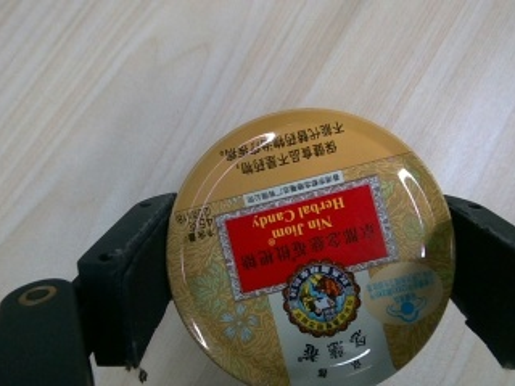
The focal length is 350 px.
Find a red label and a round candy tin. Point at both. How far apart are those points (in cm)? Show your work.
Red label: at (324, 227), depth: about 8.0 cm
Round candy tin: at (309, 248), depth: about 8.0 cm
Gap in the image plane: about 0.6 cm
Depth gap = 8.0 - 8.0 = 0.0 cm
Total distance = sqrt(gap in the image plane^2 + depth gap^2) = sqrt(0.6^2 + 0.0^2) = 0.6 cm
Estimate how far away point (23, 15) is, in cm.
15.3
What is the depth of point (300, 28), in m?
0.156
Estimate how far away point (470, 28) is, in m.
0.157
